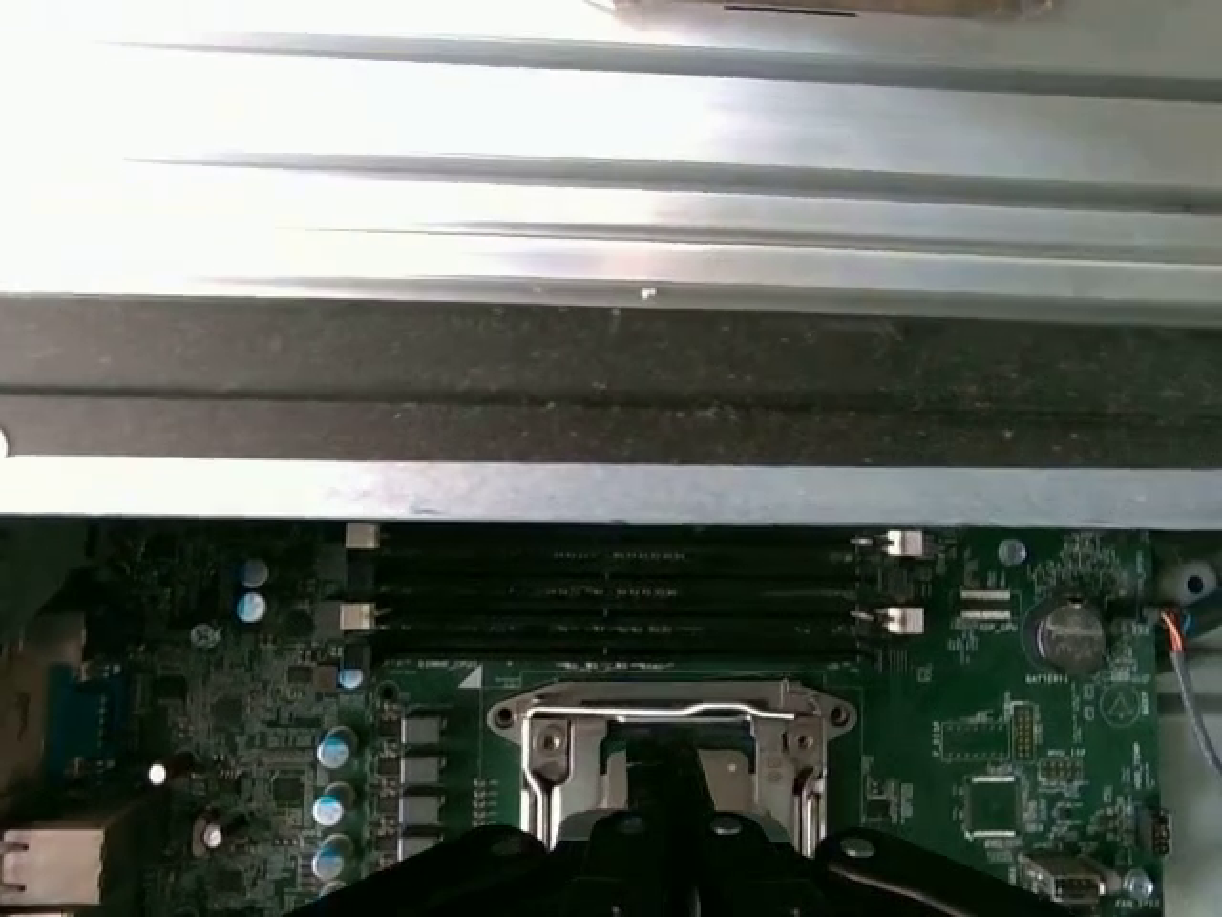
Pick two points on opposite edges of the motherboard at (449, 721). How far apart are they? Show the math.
Physical size ≈ 30.6 cm
Edge pixels: (44, 718), (1155, 727)
Apparent size = √((1155 - 44)² + (727 - 718)²) = 1111 px
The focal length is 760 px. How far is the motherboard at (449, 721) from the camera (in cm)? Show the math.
Depth = focal length × physical size / apparent size = 760 × 30.6 / 1111 = 20.9 cm
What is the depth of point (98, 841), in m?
0.173
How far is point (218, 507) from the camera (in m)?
0.063
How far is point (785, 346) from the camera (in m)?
0.065
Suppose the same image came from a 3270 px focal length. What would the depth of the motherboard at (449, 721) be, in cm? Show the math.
Depth = focal length × physical size / apparent size = 3270 × 30.6 / 1111 = 90.1 cm
